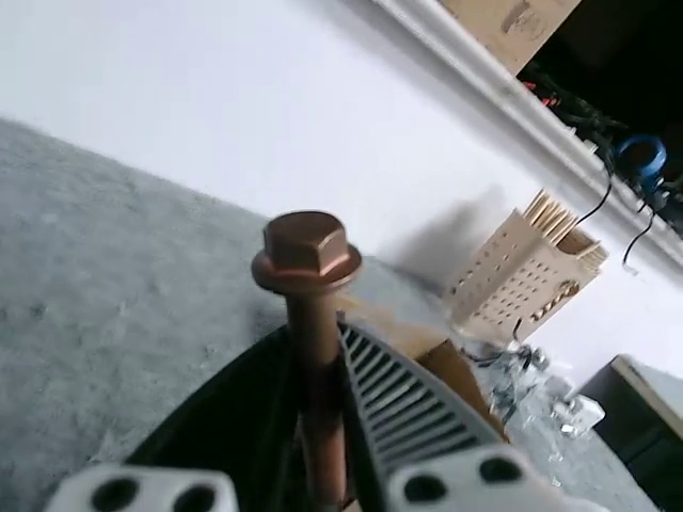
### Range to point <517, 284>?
22.1 in

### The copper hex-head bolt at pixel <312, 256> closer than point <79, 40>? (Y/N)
Y

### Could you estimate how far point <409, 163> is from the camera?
21.6 in

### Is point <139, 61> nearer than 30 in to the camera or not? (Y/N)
Y

